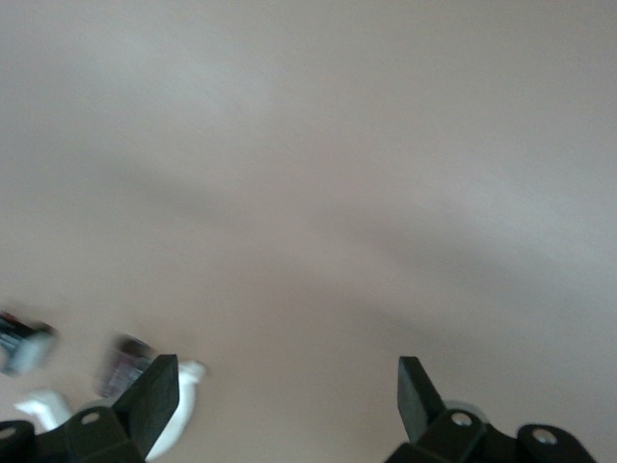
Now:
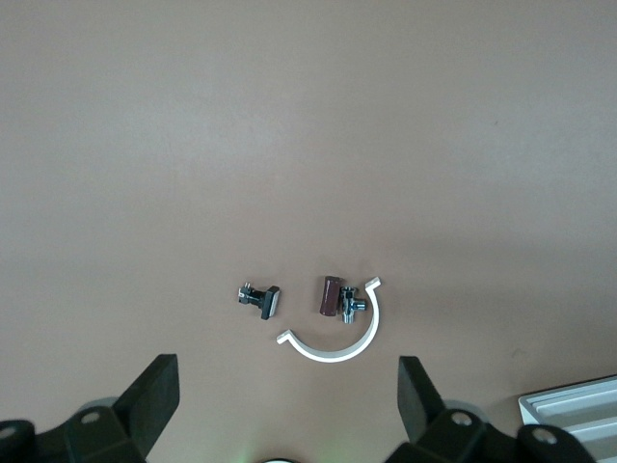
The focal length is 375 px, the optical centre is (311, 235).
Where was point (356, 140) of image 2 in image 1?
[226, 154]
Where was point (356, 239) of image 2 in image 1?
[185, 300]
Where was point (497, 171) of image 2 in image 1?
[422, 275]
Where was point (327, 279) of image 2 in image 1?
[122, 343]
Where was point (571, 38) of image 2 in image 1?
[597, 118]
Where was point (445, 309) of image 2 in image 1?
[285, 434]
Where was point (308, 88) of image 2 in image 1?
[172, 43]
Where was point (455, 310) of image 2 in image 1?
[298, 439]
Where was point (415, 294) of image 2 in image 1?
[250, 402]
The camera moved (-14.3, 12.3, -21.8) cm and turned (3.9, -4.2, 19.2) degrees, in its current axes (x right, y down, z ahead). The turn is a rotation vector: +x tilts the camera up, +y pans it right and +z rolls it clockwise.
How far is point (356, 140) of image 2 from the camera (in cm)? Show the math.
Same point in image 1: (226, 154)
Lens distortion: small
Without the rotation = (226, 154) rotated by (-3.9, 4.2, -19.2) degrees = (238, 208)
Parallax in x = 238 - 356 = -118 px
Pixels from centre = 238 - 311 = -73 px
Depth = (focal length * move right - pixels from centre * move ahead) / parallax = (375 * (-14.3) - (-73) * (-21.8)) / (-118) = (-5362.5 - 1591.4) / (-118) = -6953.9 / (-118) = 58.9 cm
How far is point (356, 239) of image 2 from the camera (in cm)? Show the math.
Same point in image 1: (185, 300)
Lens distortion: small
Without the rotation = (185, 300) rotated by (-3.9, 4.2, -19.2) degrees = (245, 358)
Parallax in y = 358 - 239 = 119 px
Pixels from centre = 358 - 235 = 123 px
Depth = (focal length * move down - pixels from centre * move ahead) / parallax = (375 * 12.3 - 123 * (-21.8)) / 119 = (4612.5 - (-2681.4)) / 119 = 7293.9 / 119 = 61.3 cm
